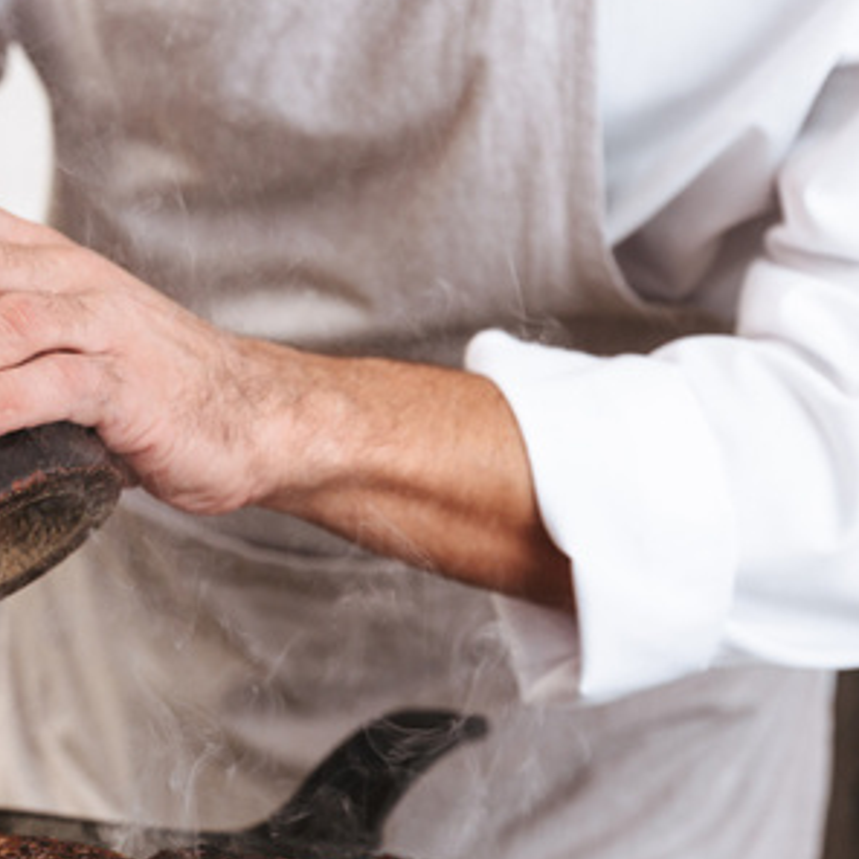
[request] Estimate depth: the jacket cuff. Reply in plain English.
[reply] The jacket cuff has a depth from the camera of 108.1cm.
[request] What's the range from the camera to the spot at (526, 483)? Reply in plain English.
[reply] The spot at (526, 483) has a depth from the camera of 108.4cm.
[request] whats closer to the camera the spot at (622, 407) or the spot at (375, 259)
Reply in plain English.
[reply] Of the spot at (622, 407) and the spot at (375, 259), nearest the camera position is the spot at (622, 407).
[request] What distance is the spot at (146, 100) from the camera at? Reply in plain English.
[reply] From where the picture was taken, the spot at (146, 100) is about 130.3cm away.
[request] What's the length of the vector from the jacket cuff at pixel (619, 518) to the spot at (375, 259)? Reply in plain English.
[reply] From the jacket cuff at pixel (619, 518) to the spot at (375, 259) it is 22.5cm.
